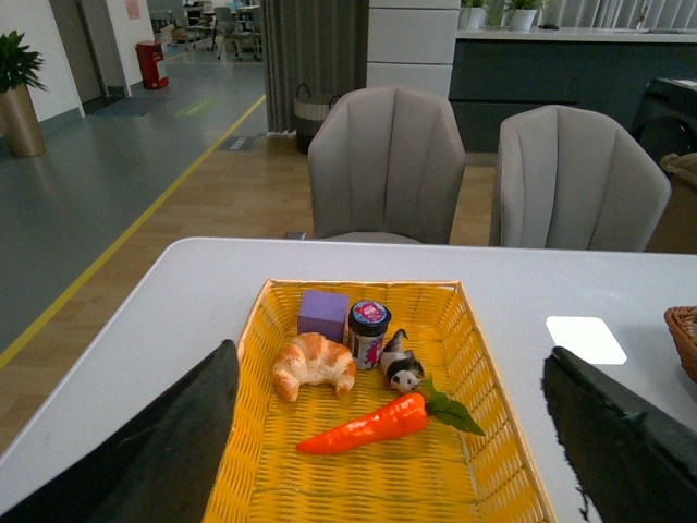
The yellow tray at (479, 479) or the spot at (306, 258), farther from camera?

I'd go with the spot at (306, 258).

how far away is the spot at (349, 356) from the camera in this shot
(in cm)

Close to 51.0 centimeters.

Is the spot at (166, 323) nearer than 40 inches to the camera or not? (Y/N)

Y

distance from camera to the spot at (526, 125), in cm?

About 98.0 centimeters.

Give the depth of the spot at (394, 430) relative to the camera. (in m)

Close to 0.438 meters.

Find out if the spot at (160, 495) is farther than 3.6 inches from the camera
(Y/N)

N

